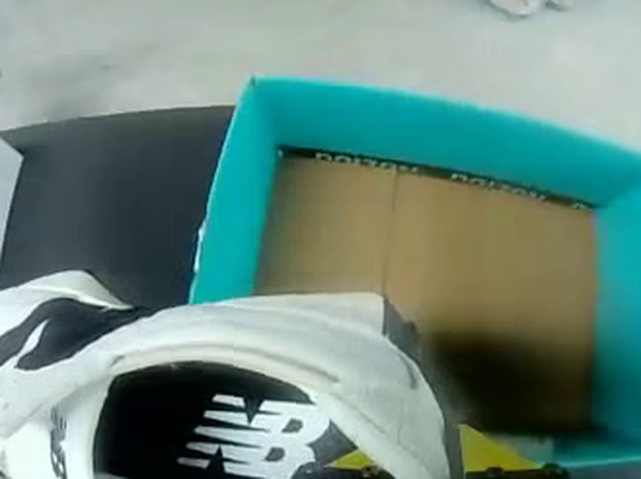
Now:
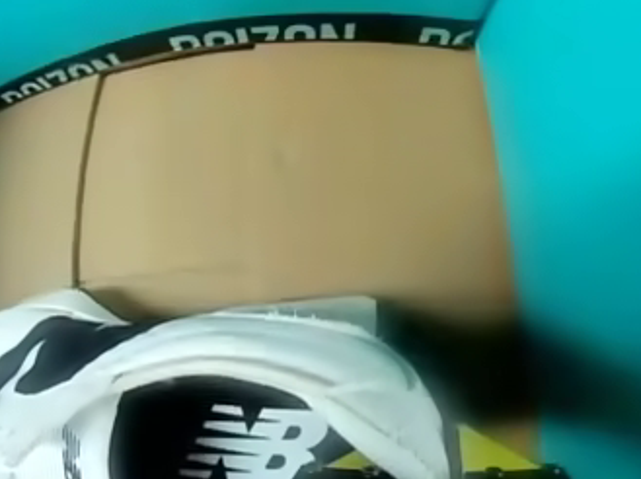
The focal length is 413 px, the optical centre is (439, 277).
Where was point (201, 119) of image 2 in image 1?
[464, 224]
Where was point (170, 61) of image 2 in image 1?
[444, 180]
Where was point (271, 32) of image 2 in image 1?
[505, 187]
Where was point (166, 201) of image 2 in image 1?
[444, 262]
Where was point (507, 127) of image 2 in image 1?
[602, 263]
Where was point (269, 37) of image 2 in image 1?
[503, 189]
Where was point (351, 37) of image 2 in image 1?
[542, 199]
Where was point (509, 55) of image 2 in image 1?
[611, 231]
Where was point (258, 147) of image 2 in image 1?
[493, 247]
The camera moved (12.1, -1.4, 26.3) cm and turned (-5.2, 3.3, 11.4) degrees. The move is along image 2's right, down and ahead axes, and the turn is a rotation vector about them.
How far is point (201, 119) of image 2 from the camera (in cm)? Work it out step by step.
Match in image 1: (464, 224)
Lens distortion: too large to triangulate
Depth ≈ 19.4 cm
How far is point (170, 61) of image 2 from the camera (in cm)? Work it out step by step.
Match in image 1: (444, 180)
Lens distortion: too large to triangulate
Depth ≈ 19.1 cm
